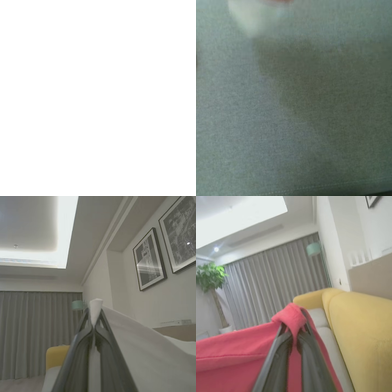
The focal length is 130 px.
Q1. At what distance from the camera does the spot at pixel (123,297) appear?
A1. 197 cm

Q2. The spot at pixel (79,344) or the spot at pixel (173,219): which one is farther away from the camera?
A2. the spot at pixel (173,219)

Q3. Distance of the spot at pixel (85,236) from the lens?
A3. 221 cm

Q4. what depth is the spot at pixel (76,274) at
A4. 343 cm

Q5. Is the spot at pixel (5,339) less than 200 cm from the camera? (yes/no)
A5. no

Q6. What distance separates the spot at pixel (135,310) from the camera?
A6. 184 cm

